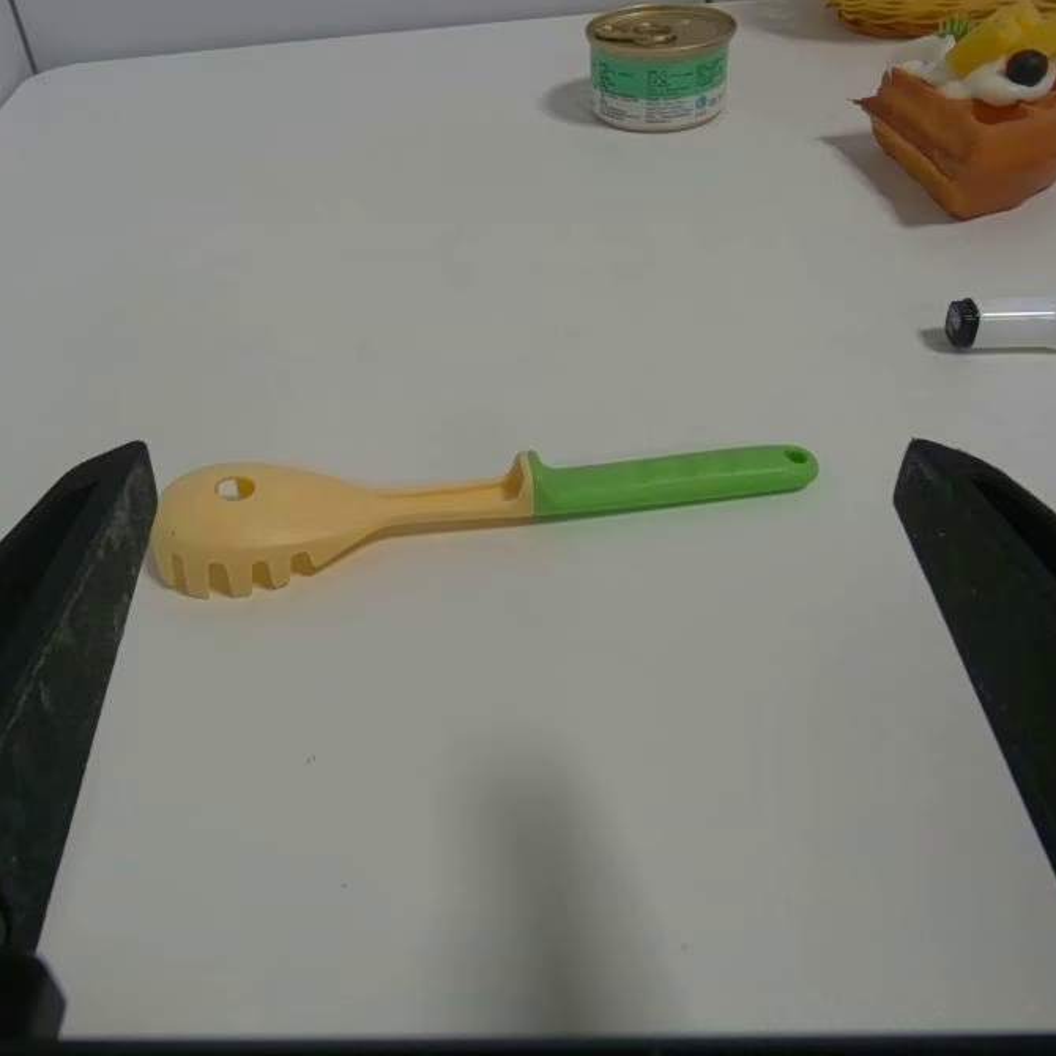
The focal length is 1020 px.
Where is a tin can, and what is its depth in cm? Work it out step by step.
Location: (654, 41)
Endpoints: (591, 68), (725, 68)
Apparent size = 725 - 591 = 134 px
Physical size ≈ 5.9 cm
Distance from the camera = focal length * physical size / apparent size = 1020 * 5.9 / 134 = 44.9 cm
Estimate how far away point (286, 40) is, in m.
0.596
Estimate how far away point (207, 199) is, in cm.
45.0
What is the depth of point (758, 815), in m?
0.208
